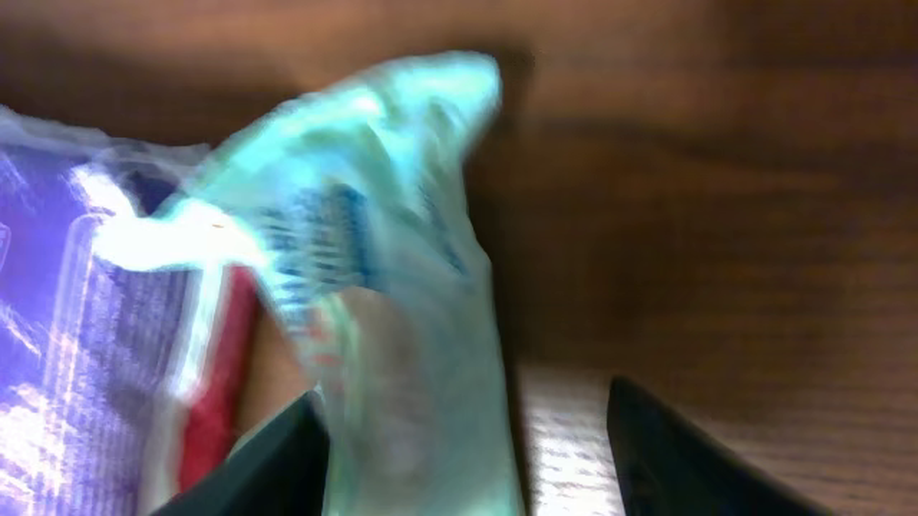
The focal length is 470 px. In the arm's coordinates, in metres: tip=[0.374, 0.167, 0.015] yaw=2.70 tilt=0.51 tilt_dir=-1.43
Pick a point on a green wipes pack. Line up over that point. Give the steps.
Green wipes pack: at (323, 202)
Spot straight below the gripper: (453, 426)
Error right in the image ≈ -0.017 m
Error up in the image ≈ 0.044 m
Image right, in the arm's axes = (cos(yaw), sin(yaw)) = (cos(2.70), sin(2.70)) = (-0.904, 0.427)
Image up, in the arm's axes = (-sin(yaw), cos(yaw)) = (-0.427, -0.904)
Move = error right × image right + error up × image up = -0.017 × (-0.904, 0.427) + 0.044 × (-0.427, -0.904) = (-0.003, -0.047) m
Goal = tip + move = (0.374, 0.167) + (-0.003, -0.047) = (0.371, 0.120) m
Distance to move = √((-0.003)² + (-0.047)²) = 0.047 m
Lined up before the move (within 0.02 m)? 0.047 ≥ 0.02, so no
